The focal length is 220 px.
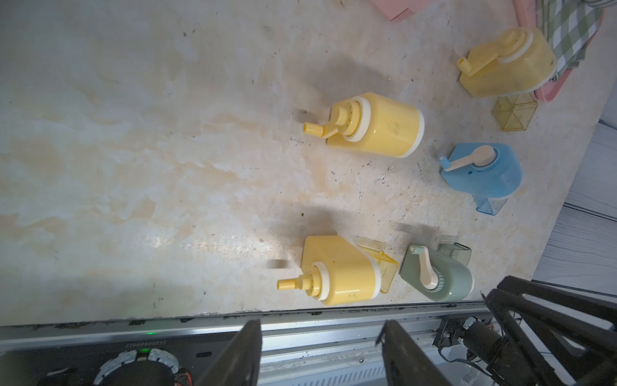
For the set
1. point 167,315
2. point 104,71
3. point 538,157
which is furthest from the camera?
point 538,157

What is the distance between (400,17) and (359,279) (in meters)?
0.27

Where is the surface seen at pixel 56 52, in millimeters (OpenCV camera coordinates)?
(-179, -96, 152)

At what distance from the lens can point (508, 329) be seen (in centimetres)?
15.9

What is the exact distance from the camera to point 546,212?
0.55 metres

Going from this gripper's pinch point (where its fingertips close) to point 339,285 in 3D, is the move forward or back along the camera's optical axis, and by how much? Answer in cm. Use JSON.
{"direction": "forward", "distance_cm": 11.3}

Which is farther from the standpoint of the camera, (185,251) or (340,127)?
(185,251)

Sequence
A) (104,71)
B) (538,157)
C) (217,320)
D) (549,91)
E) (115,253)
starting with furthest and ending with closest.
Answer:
(538,157)
(549,91)
(217,320)
(115,253)
(104,71)

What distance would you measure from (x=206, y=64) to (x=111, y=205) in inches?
5.51

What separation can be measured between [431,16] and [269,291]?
0.38 metres

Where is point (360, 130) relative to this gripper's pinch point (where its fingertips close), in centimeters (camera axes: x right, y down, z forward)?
(4.1, -10.5, 8.8)

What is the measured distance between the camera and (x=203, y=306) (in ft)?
0.78

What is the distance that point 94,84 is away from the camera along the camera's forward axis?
16.3cm

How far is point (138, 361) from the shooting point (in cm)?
20.6

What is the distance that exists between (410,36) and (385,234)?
9.73 inches

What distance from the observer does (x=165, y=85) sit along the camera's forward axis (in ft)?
0.59

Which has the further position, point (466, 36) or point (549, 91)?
point (549, 91)

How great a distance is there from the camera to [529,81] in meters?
0.27

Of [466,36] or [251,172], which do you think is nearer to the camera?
[251,172]

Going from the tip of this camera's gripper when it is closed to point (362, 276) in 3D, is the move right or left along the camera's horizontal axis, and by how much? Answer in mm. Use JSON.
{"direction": "right", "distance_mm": 51}

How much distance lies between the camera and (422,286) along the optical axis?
12.37 inches

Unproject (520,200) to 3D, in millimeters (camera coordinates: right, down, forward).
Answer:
(461, 2, 477)

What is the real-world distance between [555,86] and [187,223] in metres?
0.66

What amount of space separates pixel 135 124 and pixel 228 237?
12.4 centimetres

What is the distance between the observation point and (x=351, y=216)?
0.29 meters

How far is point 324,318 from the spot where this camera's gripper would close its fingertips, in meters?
0.24

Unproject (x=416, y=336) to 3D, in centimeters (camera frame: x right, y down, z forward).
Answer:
(20.1, 24.9, 41.7)
